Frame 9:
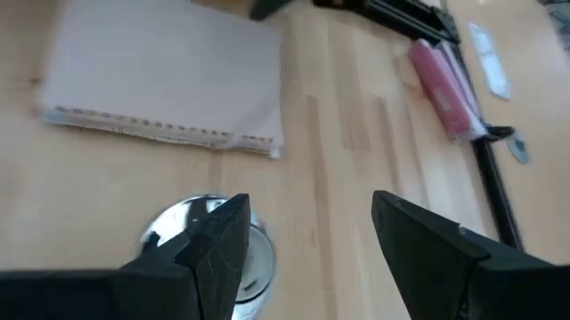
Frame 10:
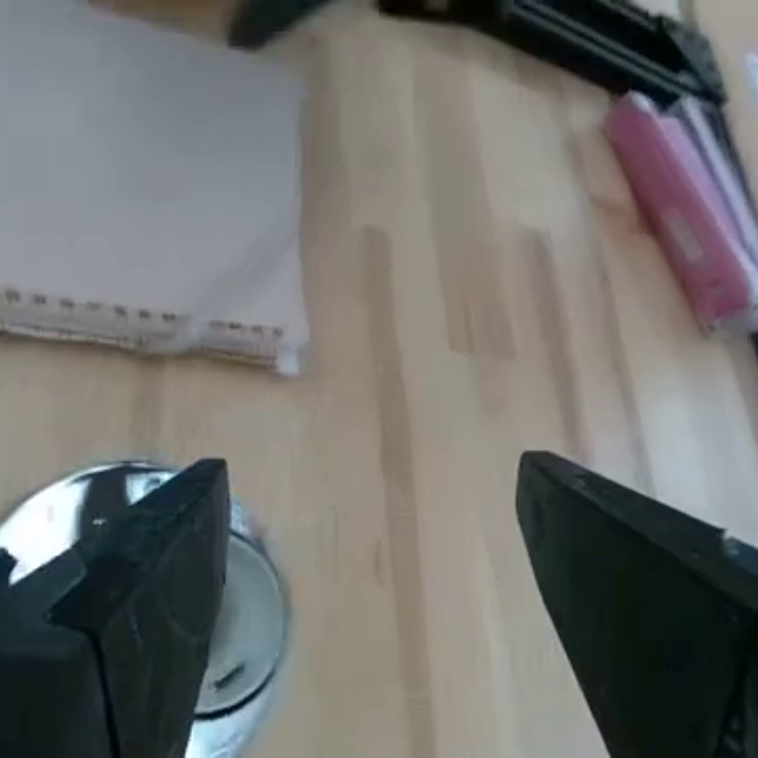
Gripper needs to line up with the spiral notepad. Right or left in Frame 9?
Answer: left
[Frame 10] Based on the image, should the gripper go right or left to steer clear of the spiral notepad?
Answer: right
